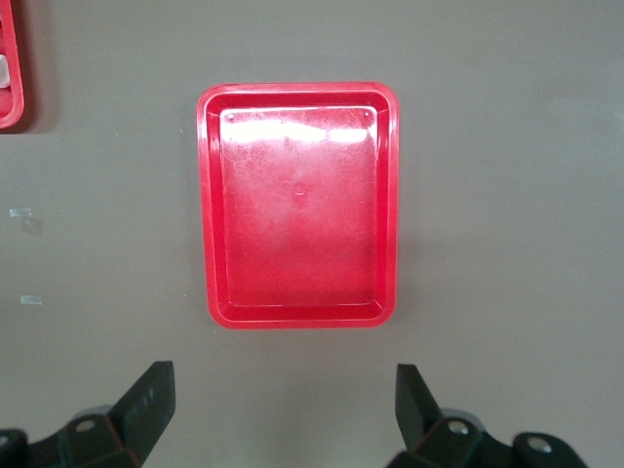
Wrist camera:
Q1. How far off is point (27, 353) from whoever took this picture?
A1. 22.7 in

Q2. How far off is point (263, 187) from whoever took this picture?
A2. 21.2 in

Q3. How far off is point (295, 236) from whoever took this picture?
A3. 21.6 in

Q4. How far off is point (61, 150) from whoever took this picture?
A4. 20.9 in

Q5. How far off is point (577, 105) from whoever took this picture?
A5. 20.5 in

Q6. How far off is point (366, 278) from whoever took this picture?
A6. 22.0 in

